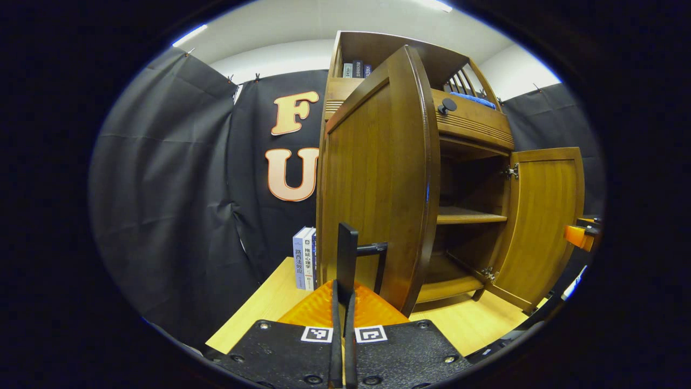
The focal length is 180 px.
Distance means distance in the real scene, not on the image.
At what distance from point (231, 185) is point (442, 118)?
1.076 meters

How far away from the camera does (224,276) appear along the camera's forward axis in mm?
751

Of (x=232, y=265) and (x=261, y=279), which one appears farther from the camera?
(x=261, y=279)

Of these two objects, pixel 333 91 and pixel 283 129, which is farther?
pixel 283 129

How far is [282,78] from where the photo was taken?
861mm

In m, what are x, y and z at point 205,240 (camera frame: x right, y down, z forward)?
(-0.760, 0.262, 0.688)

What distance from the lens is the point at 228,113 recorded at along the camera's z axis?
2.667ft

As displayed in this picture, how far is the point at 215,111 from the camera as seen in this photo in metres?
0.701

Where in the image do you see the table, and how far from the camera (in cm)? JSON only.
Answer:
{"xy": [269, 302], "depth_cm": 41.3}

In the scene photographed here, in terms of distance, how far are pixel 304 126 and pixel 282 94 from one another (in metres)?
0.339

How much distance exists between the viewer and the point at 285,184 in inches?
36.16

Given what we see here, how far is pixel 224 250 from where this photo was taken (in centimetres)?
79.5

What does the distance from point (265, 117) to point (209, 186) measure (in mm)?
576

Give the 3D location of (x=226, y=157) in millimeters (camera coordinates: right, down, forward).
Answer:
(-727, -280, 854)

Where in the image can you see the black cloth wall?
[173,206]

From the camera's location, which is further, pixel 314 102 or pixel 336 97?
pixel 314 102

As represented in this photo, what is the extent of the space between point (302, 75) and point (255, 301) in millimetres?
1376

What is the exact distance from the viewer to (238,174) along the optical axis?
2.932ft

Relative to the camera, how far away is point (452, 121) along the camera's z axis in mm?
301
